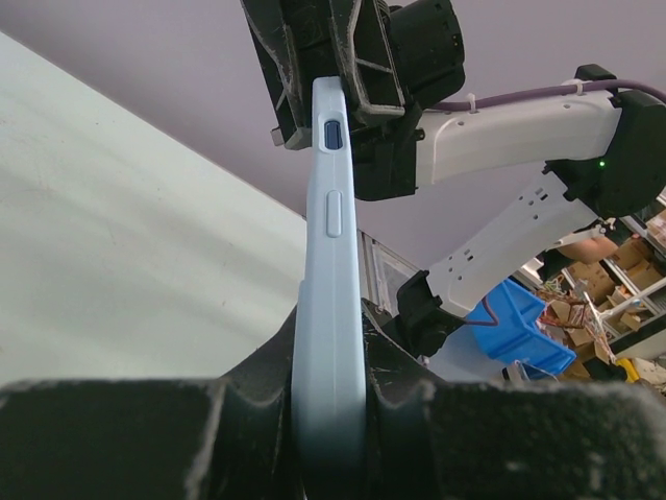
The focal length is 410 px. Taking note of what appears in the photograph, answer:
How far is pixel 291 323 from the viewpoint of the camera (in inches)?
4.41

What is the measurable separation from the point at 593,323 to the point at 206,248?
13.172 feet

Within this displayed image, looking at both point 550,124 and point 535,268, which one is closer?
point 550,124

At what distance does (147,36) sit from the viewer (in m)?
0.622

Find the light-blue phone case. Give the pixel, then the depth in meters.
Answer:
(330,313), 0.079 meters

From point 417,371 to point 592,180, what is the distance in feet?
1.284

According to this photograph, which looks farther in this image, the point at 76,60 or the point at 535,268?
the point at 535,268

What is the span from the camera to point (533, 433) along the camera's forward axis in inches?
1.26

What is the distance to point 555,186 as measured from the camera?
1.397ft

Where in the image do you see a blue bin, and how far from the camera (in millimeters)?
(515,324), 813 millimeters

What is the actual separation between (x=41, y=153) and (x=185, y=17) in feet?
0.998

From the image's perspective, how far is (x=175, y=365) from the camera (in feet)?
1.284

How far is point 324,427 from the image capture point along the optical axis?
0.067 metres

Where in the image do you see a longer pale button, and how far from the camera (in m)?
(335, 214), 0.099 m

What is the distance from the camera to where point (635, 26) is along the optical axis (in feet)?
2.023

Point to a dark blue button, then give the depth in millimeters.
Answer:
(334,133), 127 millimeters

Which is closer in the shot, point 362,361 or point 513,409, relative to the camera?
point 513,409

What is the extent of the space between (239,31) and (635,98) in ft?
1.743

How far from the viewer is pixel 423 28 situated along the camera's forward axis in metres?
0.286

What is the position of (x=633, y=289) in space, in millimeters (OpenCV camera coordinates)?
(2846, 376, 3796)

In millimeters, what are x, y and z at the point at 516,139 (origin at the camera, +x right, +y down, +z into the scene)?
(160, -96, 352)
